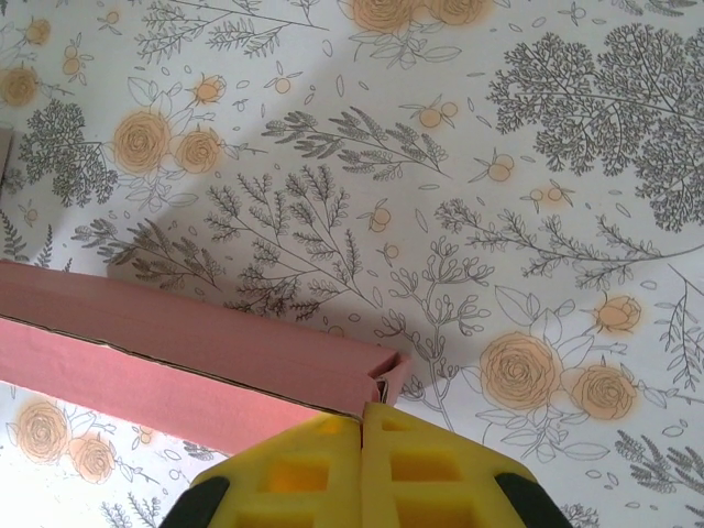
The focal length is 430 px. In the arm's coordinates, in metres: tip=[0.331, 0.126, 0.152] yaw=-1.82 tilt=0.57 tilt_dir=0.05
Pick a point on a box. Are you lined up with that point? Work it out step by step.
Box: pixel (187, 341)
Where the gripper would land: (407, 355)
Gap right in the picture ≈ -0.048 m
Gap up in the picture ≈ 0.018 m
Picture right, in the arm's axes = (cos(yaw), sin(yaw)) = (cos(-1.82), sin(-1.82)) = (-0.247, -0.969)
Picture up, in the arm's axes = (-sin(yaw), cos(yaw)) = (0.969, -0.247)
Move = gap right × picture right + gap up × picture up = -0.048 × (-0.247, -0.969) + 0.018 × (0.969, -0.247) = (0.029, 0.042) m
Target = tip + move = (0.331, 0.126) + (0.029, 0.042) = (0.360, 0.168) m
Length of the move = √(0.029² + 0.042²) = 0.051 m
Lined up (within 0.02 m)? 0.051 ≥ 0.02, so no
